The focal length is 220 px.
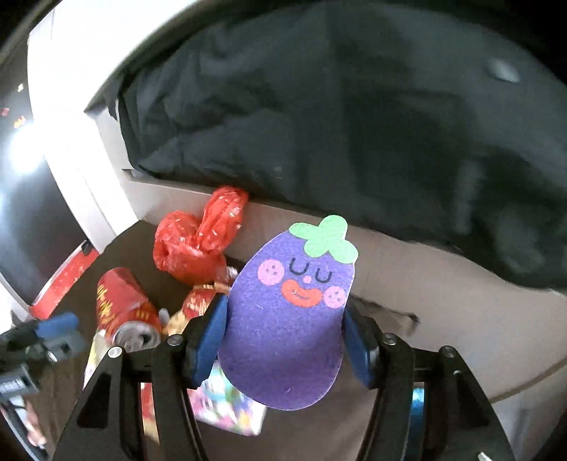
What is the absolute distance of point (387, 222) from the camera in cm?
13.0

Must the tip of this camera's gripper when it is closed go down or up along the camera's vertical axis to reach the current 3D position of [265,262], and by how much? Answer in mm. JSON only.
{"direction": "up", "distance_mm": 25}

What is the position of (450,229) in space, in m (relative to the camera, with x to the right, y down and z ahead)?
(0.105, -0.007, 0.107)

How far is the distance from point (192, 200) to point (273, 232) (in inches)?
4.98

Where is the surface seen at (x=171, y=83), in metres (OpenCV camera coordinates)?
(-0.101, -0.143, 0.140)

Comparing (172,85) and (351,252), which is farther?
(172,85)

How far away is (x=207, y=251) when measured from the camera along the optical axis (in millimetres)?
211

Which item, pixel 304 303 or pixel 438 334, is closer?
pixel 304 303

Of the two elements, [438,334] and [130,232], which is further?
[130,232]

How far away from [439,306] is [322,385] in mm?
161

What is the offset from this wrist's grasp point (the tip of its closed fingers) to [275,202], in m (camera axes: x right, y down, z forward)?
(-0.008, -0.073, 0.076)

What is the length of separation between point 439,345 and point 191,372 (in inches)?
11.70

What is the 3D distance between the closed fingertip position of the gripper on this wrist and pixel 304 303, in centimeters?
2.6

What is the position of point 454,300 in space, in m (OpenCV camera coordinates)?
(0.167, 0.058, 0.158)

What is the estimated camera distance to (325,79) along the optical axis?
0.09 meters

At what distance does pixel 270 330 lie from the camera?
10.2cm

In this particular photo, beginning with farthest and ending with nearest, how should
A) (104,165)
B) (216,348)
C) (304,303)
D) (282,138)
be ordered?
(104,165), (282,138), (304,303), (216,348)

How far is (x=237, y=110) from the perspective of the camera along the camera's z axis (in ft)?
0.43

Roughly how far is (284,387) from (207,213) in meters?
0.17

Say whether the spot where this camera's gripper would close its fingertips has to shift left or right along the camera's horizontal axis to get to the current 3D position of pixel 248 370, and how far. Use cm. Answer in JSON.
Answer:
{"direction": "left", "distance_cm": 1.8}

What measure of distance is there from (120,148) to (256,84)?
0.35 metres

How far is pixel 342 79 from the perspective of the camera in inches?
3.50

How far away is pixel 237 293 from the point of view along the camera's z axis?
0.369ft

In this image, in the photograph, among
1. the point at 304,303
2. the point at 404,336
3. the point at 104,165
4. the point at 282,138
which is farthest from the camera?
the point at 104,165

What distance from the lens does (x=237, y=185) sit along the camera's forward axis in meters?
0.20

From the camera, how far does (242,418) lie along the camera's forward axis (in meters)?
0.13
